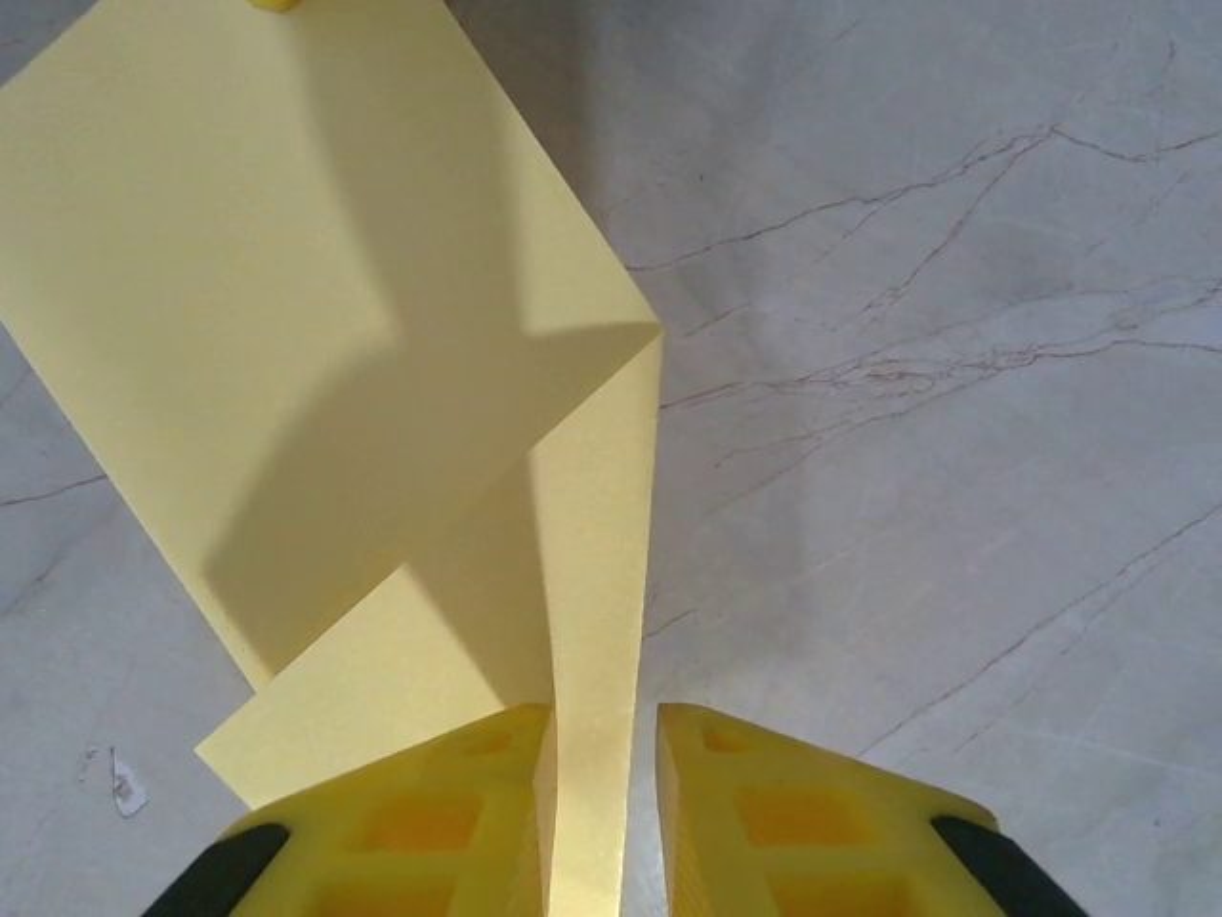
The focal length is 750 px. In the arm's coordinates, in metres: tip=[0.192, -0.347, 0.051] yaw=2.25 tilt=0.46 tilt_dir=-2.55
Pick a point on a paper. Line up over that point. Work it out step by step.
Paper: pixel (312, 291)
Spot straight below the gripper: (601, 706)
Error right in the picture ≈ -0.041 m
Error up in the picture ≈ 0.060 m
Picture right, in the arm's axes = (cos(yaw), sin(yaw)) = (cos(2.25), sin(2.25)) = (-0.628, 0.778)
Picture up, in the arm's axes = (-sin(yaw), cos(yaw)) = (-0.778, -0.628)
Move = error right · picture right + error up · picture up = -0.041 · (-0.628, 0.778) + 0.060 · (-0.778, -0.628) = (-0.021, -0.070) m
New position = tip + move = (0.192, -0.347) + (-0.021, -0.070) = (0.171, -0.417) m
Length of the move = √((-0.021)² + (-0.070)²) = 0.073 m
Already lined up (within 0.02 m)? 0.073 ≥ 0.02, so no
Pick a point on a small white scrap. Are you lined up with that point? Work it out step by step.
Small white scrap: pixel (128, 793)
Spot straight below the gripper: (601, 706)
Error right in the picture ≈ -0.079 m
Error up in the picture ≈ -0.020 m
Picture right, in the arm's axes = (cos(yaw), sin(yaw)) = (cos(2.25), sin(2.25)) = (-0.628, 0.778)
Picture up, in the arm's axes = (-sin(yaw), cos(yaw)) = (-0.778, -0.628)
Move = error right · picture right + error up · picture up = -0.079 · (-0.628, 0.778) + (-0.020) · (-0.778, -0.628) = (0.065, -0.049) m
New position = tip + move = (0.192, -0.347) + (0.065, -0.049) = (0.257, -0.396) m
Length of the move = √(0.065² + (-0.049)²) = 0.081 m
Lined up (within 0.02 m)? 0.081 ≥ 0.02, so no
